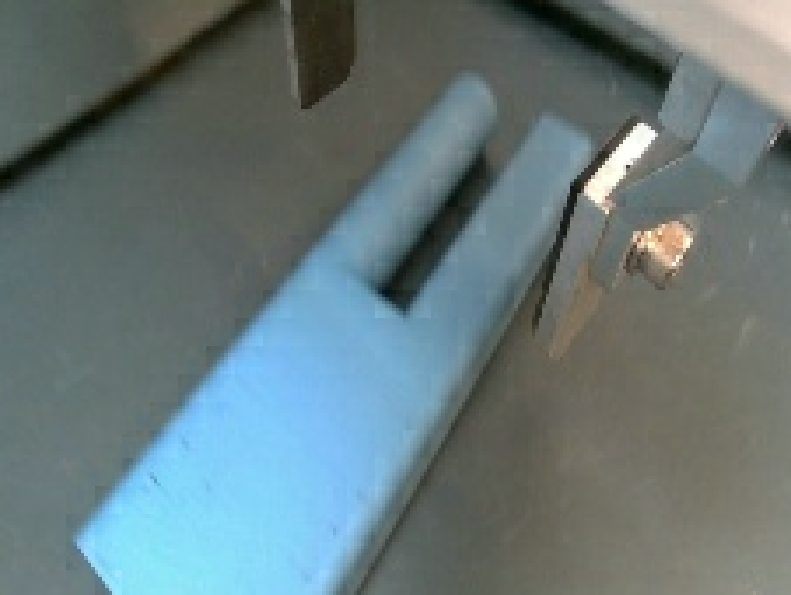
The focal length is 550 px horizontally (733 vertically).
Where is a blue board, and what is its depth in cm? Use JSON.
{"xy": [246, 533], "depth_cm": 11.2}
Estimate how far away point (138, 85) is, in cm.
21.2
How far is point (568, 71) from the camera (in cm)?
21.6
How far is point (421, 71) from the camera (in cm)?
21.8
